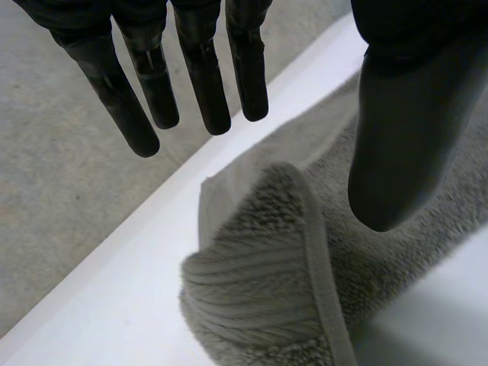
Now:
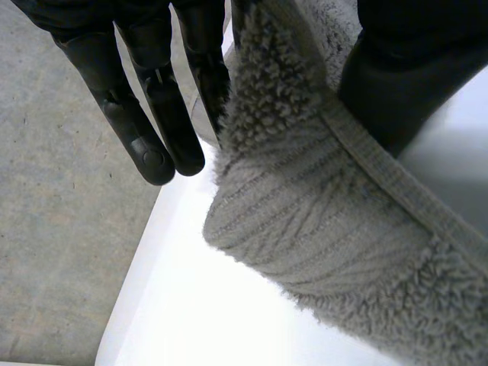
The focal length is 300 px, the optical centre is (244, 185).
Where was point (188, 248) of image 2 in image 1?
[103, 299]
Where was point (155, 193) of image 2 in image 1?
[110, 228]
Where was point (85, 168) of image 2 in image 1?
[57, 183]
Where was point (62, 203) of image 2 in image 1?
[19, 205]
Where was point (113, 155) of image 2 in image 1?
[89, 182]
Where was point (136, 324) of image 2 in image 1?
[21, 354]
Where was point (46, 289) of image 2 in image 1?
out of view
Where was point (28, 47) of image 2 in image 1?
[61, 69]
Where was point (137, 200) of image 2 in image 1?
[91, 229]
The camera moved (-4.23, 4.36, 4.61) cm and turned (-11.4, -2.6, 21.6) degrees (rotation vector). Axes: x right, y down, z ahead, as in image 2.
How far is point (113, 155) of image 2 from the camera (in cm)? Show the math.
Match in image 1: (89, 182)
Lens distortion: small
Corrected for the turn = (89, 182) rotated by (11.4, 2.6, -21.6) degrees = (104, 178)
Disparity in y = 178 − 155 = 23 px
Pixels from centre = 178 − 185 = -7 px
Depth = (focal length × move down − pixels from centre × move ahead) / disparity = (300 × 4.36 − (-7) × 4.61) / 23 = (1308 − (-32.27)) / 23 = 1340.27 / 23 = 58.3 cm
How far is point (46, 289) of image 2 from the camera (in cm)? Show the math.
Match in image 1: out of view, so can't triangulate
Depth by eye ≈ 53.5 cm
